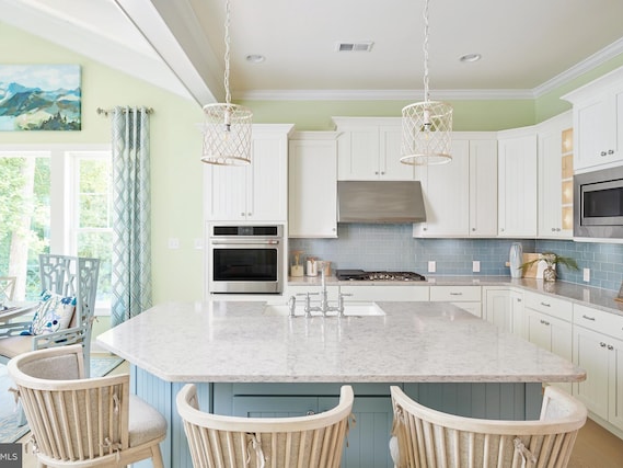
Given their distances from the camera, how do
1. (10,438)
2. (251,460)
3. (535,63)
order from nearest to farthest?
1. (251,460)
2. (10,438)
3. (535,63)

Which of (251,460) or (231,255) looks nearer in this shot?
(251,460)

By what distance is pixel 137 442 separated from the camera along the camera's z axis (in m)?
1.45

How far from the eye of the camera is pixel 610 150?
288 cm

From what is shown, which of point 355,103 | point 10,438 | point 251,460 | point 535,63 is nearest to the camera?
point 251,460

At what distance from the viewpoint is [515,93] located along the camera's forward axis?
177 inches

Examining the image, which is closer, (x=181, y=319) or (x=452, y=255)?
(x=181, y=319)

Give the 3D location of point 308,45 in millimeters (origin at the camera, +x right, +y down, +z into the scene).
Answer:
(-30, -1556, 3341)

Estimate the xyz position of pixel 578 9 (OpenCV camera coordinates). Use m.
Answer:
(1.84, -1.55, 2.87)

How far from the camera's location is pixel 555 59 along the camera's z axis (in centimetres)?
371

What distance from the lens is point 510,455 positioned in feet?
3.50

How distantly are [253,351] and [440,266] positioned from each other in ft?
10.8

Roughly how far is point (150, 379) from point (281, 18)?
2.54m

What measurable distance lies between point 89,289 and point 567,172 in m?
4.20

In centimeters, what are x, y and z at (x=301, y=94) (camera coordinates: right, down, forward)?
(-11, -152, 442)

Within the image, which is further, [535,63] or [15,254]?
[15,254]

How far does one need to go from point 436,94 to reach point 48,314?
4.29 meters

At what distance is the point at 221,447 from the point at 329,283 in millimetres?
2775

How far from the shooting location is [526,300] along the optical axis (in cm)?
365

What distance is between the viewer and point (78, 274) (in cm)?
311

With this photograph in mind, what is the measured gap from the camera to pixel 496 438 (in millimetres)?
1060

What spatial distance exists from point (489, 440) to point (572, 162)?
10.9 feet

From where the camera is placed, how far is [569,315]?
3.07 meters
